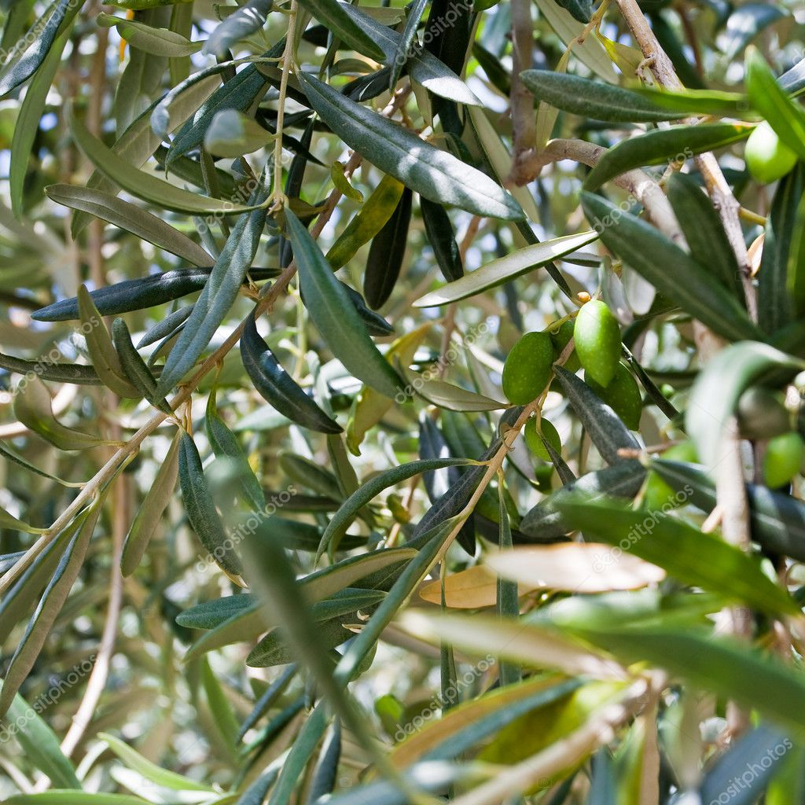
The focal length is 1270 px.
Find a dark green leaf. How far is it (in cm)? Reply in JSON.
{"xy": [137, 295], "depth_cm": 34.7}
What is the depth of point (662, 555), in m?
0.234
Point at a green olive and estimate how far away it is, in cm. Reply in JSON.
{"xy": [597, 341], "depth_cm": 29.6}
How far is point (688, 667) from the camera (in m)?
0.214
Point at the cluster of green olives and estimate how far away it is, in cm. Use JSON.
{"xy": [585, 356], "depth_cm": 29.8}
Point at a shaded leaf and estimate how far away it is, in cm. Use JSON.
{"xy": [409, 156], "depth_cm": 30.7}
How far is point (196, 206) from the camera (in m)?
0.316
